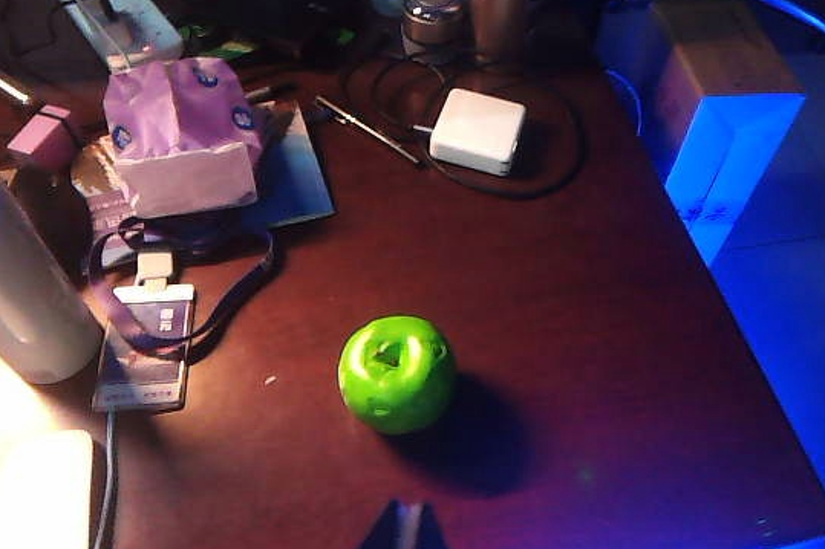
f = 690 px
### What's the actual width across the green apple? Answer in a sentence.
To grasp the green apple, the gripper must open about 7.8 centimeters.

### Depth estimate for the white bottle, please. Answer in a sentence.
The white bottle appears at a camera distance of 46.1 centimeters.

